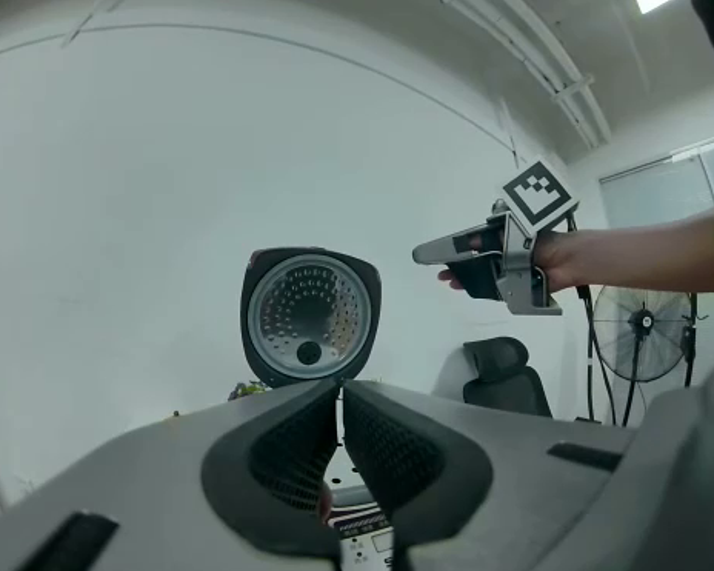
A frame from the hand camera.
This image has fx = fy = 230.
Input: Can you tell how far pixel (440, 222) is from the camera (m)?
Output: Around 0.908 metres.
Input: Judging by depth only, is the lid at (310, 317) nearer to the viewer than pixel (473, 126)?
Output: Yep.
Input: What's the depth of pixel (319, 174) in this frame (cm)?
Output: Estimated at 69.2 centimetres.
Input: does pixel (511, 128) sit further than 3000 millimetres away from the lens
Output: Nope.
